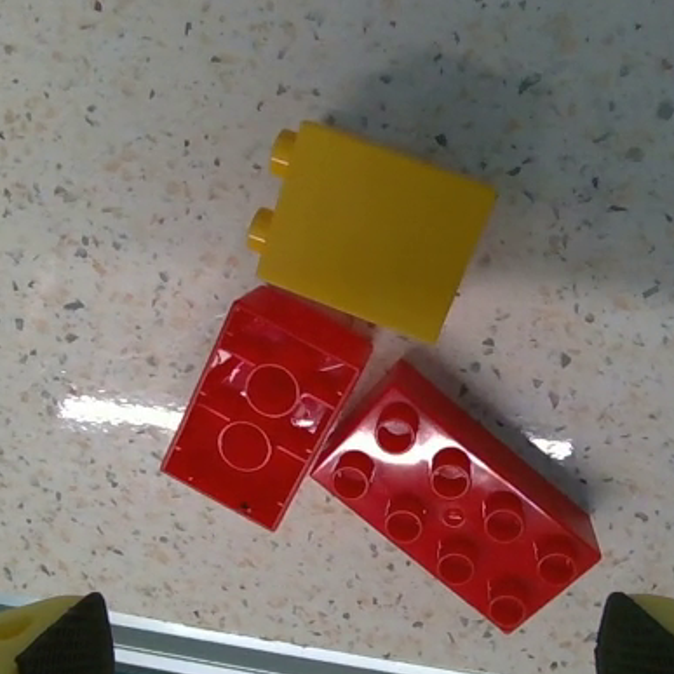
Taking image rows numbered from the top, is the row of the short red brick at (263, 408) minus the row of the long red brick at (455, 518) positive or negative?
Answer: negative
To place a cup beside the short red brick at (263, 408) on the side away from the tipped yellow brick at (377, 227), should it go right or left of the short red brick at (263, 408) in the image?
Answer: left
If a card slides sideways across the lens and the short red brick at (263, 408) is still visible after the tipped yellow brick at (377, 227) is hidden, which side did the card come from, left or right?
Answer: right
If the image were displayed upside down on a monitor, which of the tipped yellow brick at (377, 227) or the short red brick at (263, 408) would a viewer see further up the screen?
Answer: the short red brick
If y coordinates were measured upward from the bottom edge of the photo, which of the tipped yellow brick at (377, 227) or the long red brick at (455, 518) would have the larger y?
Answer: the tipped yellow brick
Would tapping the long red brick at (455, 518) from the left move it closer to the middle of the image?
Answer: no
